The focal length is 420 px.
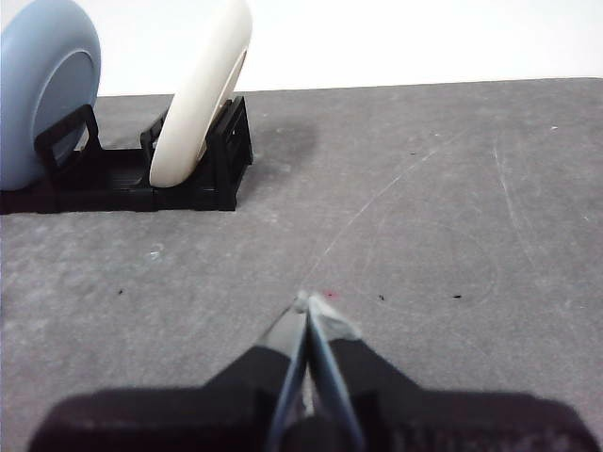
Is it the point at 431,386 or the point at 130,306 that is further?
the point at 130,306

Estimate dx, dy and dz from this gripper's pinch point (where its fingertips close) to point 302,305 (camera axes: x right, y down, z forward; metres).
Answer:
(-0.002, -0.002, -0.011)

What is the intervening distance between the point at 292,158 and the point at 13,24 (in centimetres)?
28.5

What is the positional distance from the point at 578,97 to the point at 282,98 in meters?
0.444

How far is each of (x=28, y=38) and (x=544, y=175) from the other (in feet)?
1.581

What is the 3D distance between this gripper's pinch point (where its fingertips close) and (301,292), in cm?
17.6

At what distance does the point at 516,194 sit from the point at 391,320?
0.210m

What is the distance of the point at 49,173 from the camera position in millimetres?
409

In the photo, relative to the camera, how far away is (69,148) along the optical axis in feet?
1.507

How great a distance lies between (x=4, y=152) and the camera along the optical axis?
362 mm

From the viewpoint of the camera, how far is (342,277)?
0.321 meters

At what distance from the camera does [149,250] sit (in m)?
0.365

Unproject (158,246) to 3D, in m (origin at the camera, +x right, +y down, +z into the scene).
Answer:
(-0.130, 0.019, 0.369)

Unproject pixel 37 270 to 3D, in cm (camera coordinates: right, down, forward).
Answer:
(-22.2, 3.8, 34.8)

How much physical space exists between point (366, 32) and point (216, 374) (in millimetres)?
613

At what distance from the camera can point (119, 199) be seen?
0.416 metres

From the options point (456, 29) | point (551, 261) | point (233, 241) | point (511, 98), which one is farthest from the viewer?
point (456, 29)

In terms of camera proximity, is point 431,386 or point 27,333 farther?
point 27,333

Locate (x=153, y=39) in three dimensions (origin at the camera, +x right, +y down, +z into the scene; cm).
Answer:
(-26.2, -31.3, 71.8)

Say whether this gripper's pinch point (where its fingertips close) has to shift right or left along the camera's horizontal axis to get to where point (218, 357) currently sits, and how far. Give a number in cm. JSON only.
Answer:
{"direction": "left", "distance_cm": 5.7}

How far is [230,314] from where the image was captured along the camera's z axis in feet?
0.970

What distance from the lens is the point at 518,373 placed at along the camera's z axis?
0.802ft

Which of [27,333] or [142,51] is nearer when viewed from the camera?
[27,333]

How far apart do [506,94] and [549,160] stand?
0.765 ft

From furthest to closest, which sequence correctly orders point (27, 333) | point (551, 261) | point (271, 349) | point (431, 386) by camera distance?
point (551, 261) → point (27, 333) → point (431, 386) → point (271, 349)

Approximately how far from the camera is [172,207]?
0.419 meters

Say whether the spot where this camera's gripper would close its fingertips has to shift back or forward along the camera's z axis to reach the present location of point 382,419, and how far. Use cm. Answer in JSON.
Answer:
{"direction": "back", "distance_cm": 8.0}
